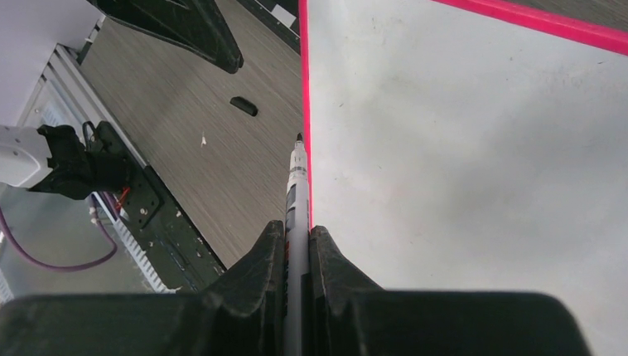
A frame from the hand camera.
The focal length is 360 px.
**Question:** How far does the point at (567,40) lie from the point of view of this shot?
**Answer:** 5.7 inches.

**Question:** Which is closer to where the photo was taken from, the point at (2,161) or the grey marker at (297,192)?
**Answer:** The grey marker at (297,192).

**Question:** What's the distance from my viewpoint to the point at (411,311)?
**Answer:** 1.3 inches.

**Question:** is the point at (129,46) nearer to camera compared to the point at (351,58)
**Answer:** No.

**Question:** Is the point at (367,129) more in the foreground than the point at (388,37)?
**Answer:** No.

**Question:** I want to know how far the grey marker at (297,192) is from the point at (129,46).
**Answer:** 23.1 inches.

